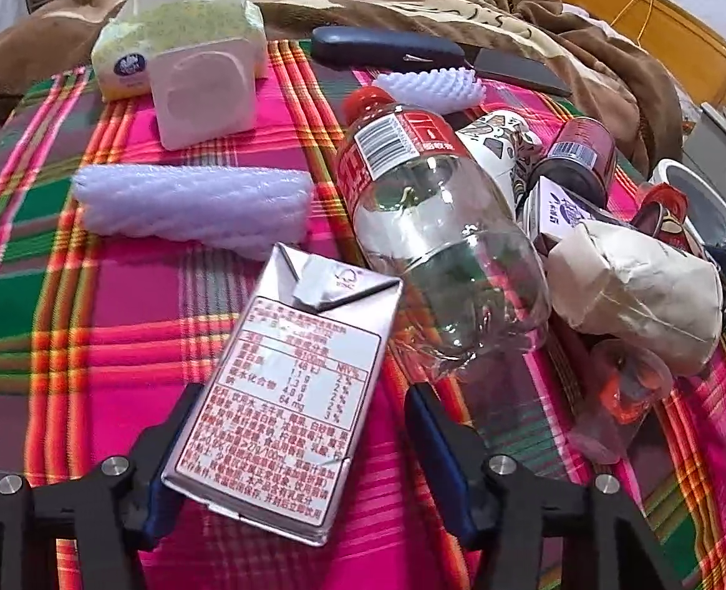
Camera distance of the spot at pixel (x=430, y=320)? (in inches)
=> 4.5 in
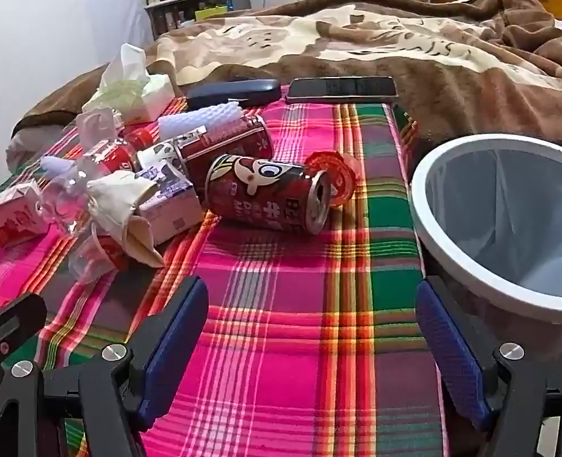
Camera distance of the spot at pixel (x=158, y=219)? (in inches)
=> 10.3 in
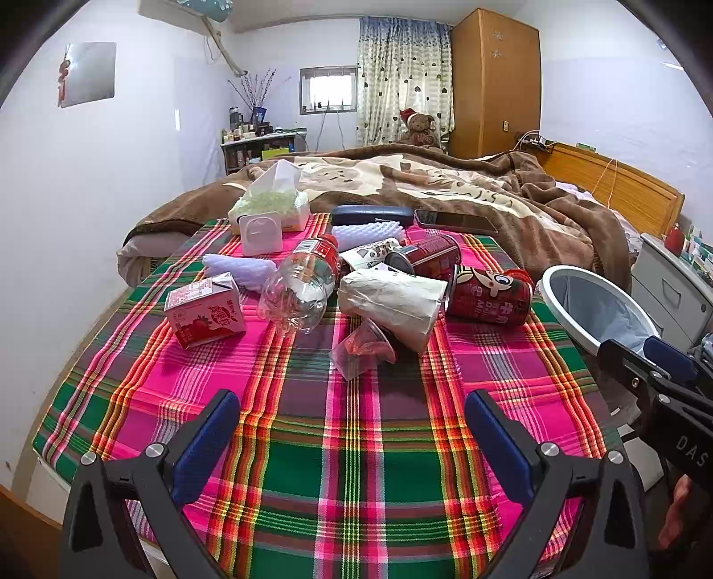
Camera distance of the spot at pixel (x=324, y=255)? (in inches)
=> 10.5 in
